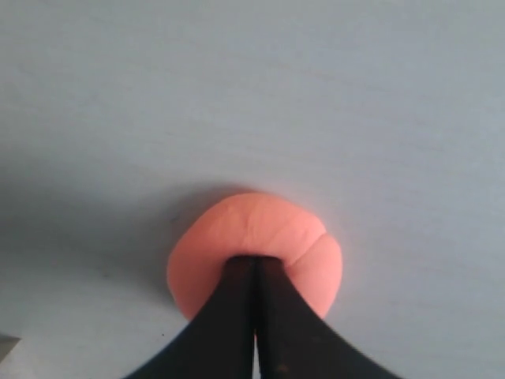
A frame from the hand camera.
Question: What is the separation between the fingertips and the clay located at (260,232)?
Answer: The Euclidean distance from the gripper fingertips to the clay located at (260,232) is 0.02 m.

